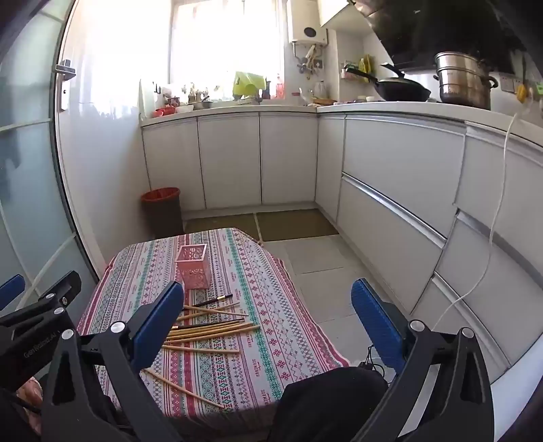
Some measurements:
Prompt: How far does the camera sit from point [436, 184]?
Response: around 45.9 cm

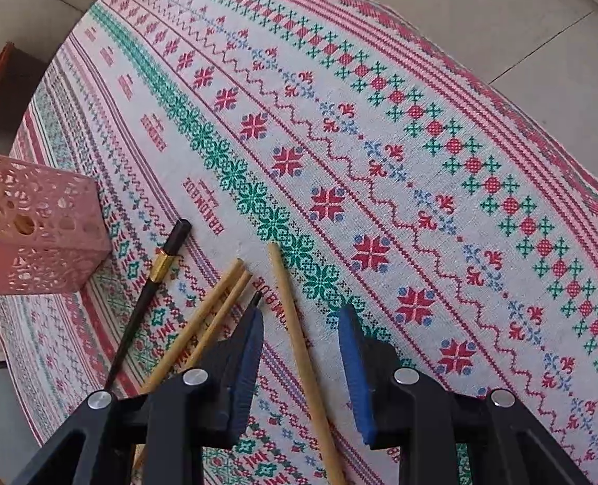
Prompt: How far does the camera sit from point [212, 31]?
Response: around 17.7 cm

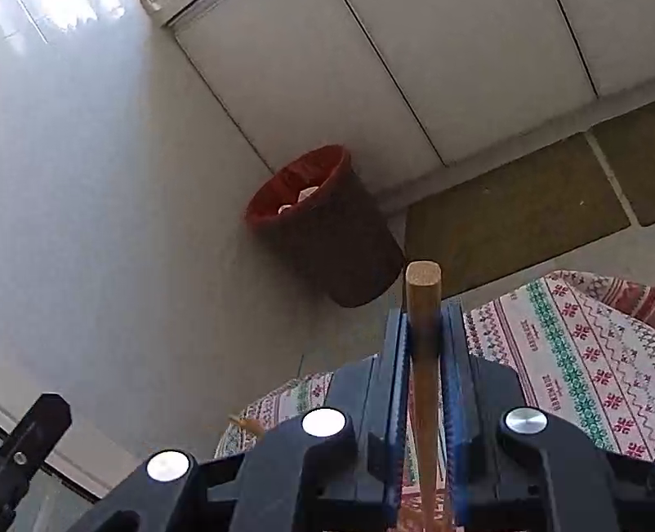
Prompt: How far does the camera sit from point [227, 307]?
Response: around 98.6 cm

